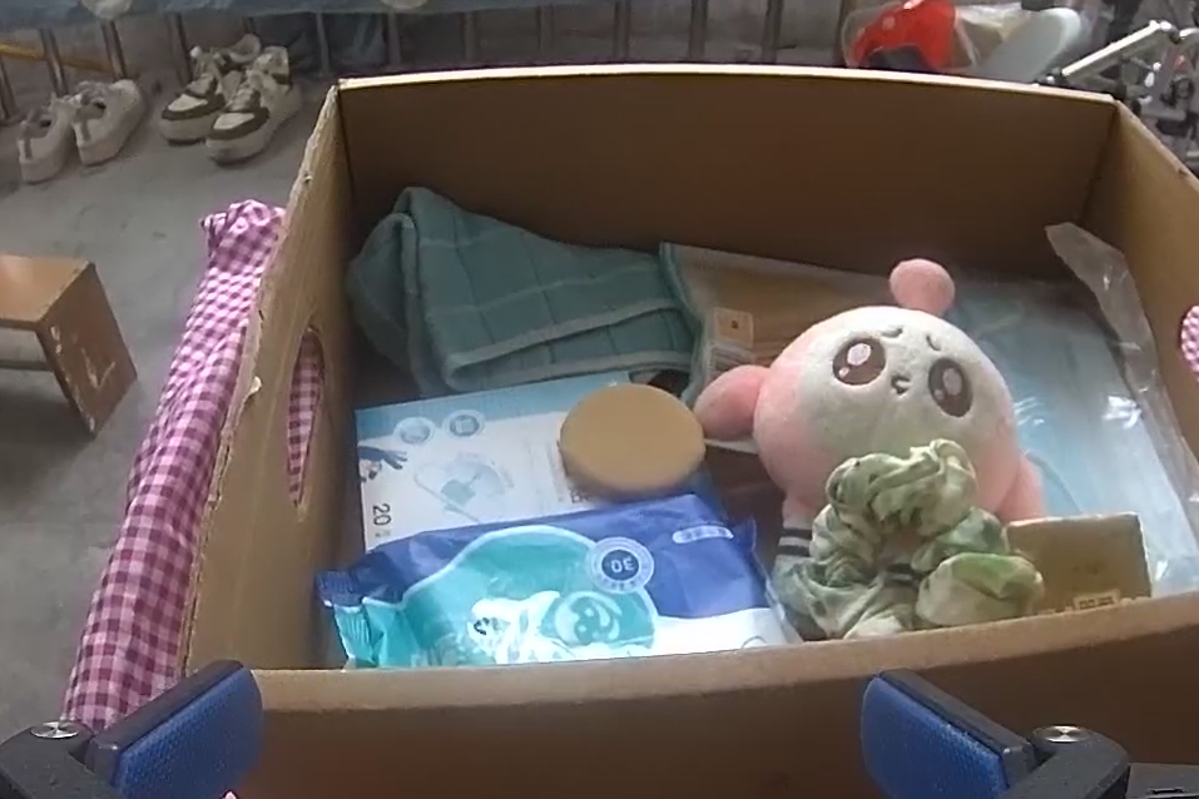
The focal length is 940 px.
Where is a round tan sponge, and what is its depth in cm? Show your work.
Location: (632, 445)
Endpoints: (561, 460), (698, 423)
Apparent size = √((698 − 561)² + (460 − 423)²) = 142 px
True size ≈ 5.4 cm
Distance from the camera = focal length × true size / apparent size = 940 × 5.4 / 142 = 35.7 cm
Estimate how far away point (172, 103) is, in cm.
164.0
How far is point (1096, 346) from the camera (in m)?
0.390
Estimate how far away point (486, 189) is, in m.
0.396
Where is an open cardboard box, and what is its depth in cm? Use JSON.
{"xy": [768, 755], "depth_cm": 20.3}
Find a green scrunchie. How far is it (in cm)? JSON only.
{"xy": [911, 551], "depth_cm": 28.0}
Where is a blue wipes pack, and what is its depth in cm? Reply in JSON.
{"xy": [548, 595], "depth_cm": 28.4}
